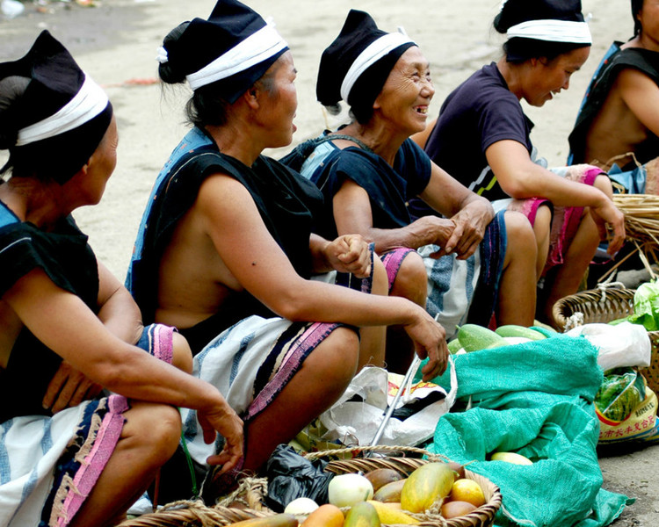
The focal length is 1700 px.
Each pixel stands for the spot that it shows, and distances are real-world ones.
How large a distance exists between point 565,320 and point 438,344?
6.07 ft

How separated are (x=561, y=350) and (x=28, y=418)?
224cm

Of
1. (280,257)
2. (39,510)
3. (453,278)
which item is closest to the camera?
(39,510)

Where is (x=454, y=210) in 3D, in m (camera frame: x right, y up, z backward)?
(0.55, 0.23, -7.50)

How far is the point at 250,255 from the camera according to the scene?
16.0ft

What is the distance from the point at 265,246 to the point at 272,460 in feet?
2.02

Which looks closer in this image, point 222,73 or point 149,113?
point 222,73

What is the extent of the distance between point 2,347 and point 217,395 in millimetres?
577

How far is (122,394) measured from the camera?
14.0 feet

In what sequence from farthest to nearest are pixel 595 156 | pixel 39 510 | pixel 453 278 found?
pixel 595 156
pixel 453 278
pixel 39 510

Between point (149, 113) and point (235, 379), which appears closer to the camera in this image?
point (235, 379)

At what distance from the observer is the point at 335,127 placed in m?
7.52

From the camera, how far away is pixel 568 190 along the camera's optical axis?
24.9ft

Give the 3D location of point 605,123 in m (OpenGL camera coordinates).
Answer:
(1.48, 0.75, -9.09)

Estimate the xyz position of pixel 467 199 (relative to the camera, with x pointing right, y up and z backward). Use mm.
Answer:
(596, 276, -7379)

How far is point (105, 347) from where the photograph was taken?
412 cm

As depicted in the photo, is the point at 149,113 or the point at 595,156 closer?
the point at 595,156

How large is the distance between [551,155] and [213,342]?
824cm

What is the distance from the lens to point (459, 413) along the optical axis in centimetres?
551

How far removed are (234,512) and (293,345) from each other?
0.94 metres

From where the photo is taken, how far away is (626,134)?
9.09m

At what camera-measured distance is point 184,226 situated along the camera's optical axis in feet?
16.8

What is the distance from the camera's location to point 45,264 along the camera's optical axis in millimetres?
4023
